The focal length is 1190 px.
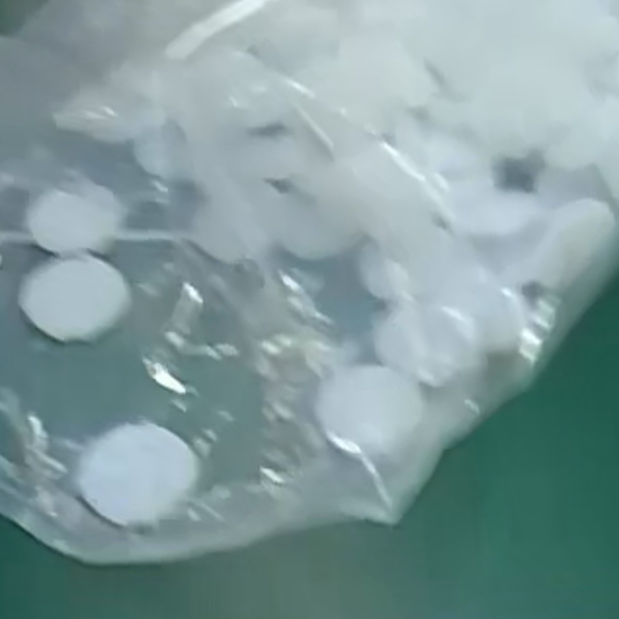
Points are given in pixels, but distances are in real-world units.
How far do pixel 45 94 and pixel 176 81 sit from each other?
0.056 m

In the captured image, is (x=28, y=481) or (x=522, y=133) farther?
(x=522, y=133)

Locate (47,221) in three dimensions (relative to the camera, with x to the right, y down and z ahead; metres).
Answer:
(-0.105, -0.035, 0.475)

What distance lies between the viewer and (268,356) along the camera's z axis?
432 millimetres

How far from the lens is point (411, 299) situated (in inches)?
17.41

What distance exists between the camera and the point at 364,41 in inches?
18.69

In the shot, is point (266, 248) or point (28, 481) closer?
point (28, 481)

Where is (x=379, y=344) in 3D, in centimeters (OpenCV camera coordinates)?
(2.5, 1.3, 42.9)

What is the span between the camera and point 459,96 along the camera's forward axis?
18.97 inches

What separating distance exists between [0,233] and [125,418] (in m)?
0.117

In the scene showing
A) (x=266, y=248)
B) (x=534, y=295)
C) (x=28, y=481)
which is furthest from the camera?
(x=266, y=248)

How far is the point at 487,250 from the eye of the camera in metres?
0.446

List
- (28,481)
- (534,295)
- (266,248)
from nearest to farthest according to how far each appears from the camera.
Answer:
(28,481)
(534,295)
(266,248)

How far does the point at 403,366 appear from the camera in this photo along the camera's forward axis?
42.1 centimetres

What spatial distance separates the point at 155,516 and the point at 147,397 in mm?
56

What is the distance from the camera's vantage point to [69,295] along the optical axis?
45.4 centimetres

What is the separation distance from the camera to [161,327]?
0.440m

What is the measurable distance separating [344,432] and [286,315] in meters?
0.062

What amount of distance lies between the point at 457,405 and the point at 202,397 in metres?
0.090

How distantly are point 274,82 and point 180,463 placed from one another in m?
0.177

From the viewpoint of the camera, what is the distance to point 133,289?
45.6cm

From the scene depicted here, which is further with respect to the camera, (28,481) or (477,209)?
(477,209)

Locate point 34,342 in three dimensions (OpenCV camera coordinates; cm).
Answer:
(-10.2, 1.2, 44.1)
